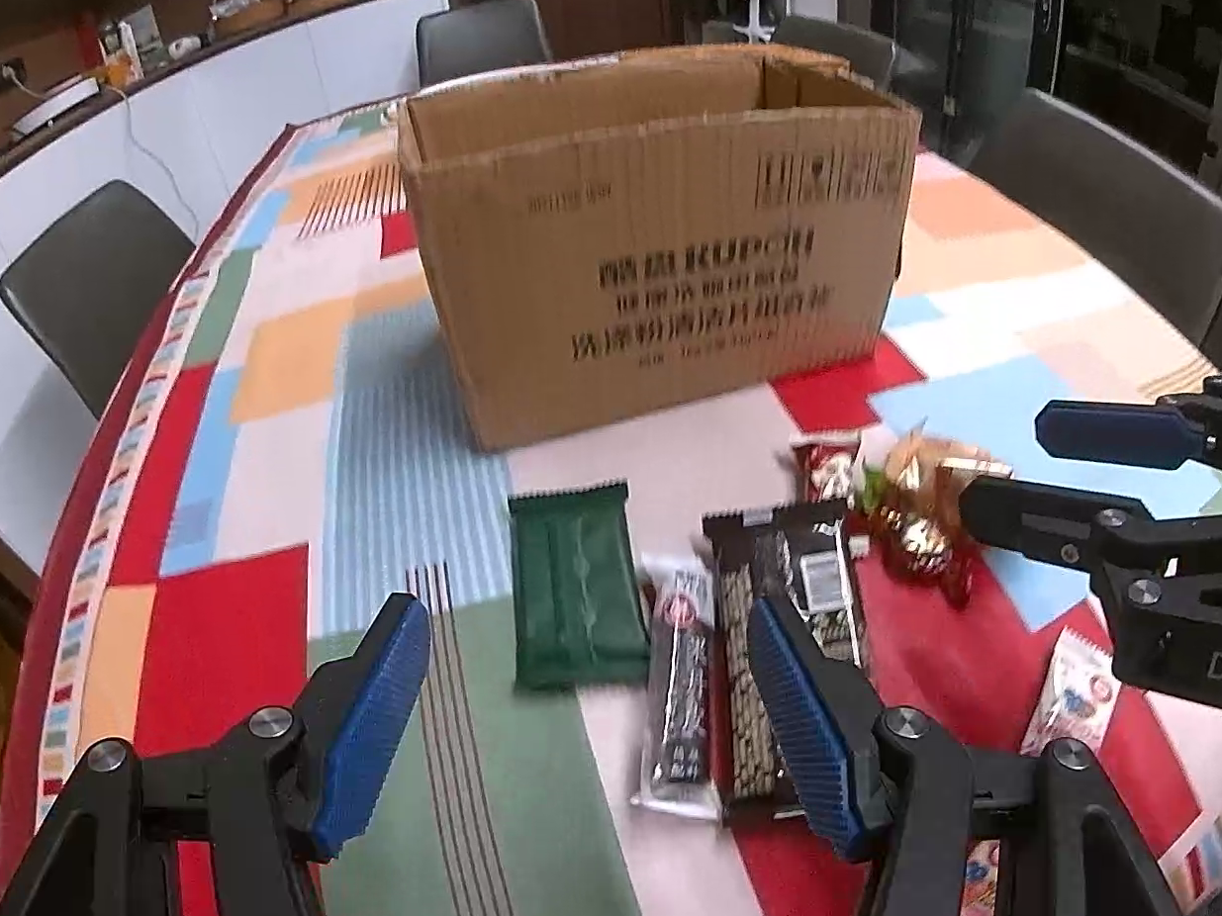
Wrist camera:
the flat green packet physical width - 50 millimeters
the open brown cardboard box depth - 247 millimeters
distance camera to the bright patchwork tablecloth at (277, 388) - 370 millimeters
